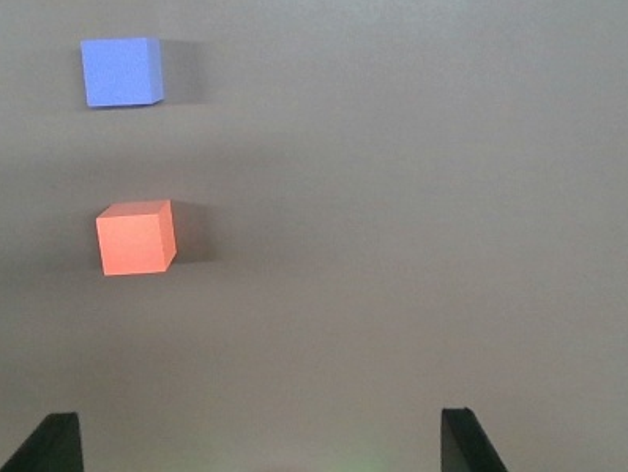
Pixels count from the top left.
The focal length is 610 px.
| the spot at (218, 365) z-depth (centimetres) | 71 |
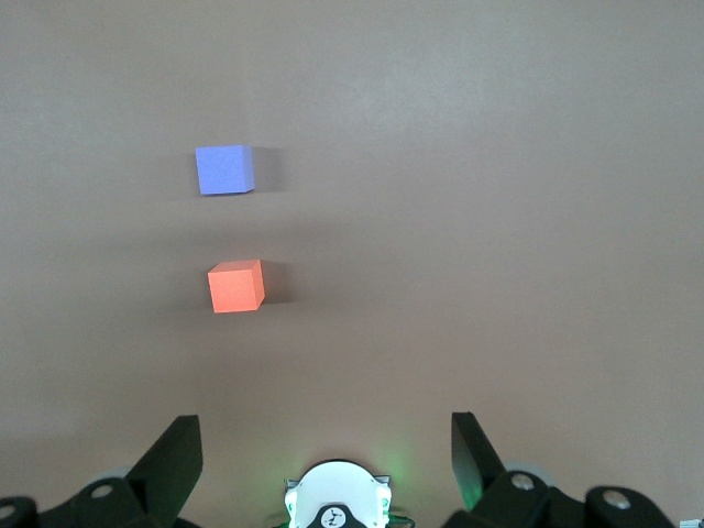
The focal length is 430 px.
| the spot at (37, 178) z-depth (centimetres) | 61 |
